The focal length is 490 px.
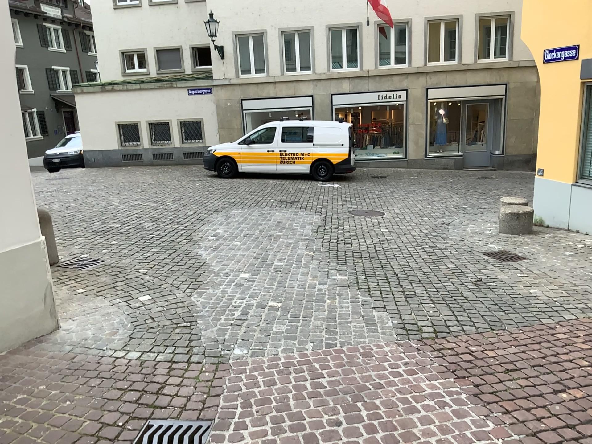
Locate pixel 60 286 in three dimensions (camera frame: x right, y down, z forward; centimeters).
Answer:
(-227, 64, 485)

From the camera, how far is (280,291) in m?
4.82

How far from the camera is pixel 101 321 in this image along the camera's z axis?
13.4 ft

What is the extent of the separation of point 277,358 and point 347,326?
2.62 ft

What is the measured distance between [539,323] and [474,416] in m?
1.72

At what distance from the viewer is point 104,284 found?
493cm

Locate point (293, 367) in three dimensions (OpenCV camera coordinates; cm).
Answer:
(2, 99, 335)

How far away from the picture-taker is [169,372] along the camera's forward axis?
3279mm

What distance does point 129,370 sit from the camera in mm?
3295

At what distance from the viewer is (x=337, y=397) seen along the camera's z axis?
9.64ft

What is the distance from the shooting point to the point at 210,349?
3.63m

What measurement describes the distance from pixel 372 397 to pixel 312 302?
5.46ft

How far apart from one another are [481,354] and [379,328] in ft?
2.65

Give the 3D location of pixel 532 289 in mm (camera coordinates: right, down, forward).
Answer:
(2396, 665, 4895)

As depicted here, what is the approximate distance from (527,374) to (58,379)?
3.04 m

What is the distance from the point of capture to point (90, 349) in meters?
3.59

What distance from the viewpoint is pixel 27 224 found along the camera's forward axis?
3.69 m
